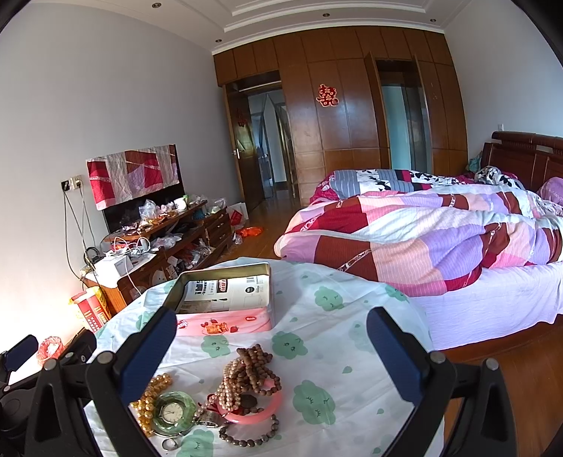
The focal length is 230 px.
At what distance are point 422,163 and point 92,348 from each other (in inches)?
149.91

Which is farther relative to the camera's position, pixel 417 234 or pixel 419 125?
pixel 419 125

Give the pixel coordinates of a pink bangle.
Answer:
[266, 412]

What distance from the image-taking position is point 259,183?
4.09 meters

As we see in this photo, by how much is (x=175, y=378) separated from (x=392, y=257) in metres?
0.59

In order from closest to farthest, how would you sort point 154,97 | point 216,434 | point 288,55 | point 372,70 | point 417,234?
point 216,434
point 417,234
point 154,97
point 372,70
point 288,55

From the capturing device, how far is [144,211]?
4.797 ft

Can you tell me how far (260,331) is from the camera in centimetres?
34.4

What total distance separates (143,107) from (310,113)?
2.14 m

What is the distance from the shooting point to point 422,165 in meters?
2.94

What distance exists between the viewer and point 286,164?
436.3 cm

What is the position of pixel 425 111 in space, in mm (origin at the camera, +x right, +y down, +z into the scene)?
(1943, -1600, 2330)

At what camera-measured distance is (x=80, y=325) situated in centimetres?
99.0

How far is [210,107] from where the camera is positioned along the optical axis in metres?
2.79

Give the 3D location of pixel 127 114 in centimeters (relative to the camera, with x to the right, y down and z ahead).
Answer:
(-132.0, -103.2, 148.9)

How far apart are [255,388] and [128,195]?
1.66 m

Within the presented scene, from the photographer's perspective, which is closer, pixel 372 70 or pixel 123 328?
pixel 123 328

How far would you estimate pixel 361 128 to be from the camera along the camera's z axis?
9.083 ft

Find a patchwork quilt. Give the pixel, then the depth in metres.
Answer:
(445,235), 0.564 metres
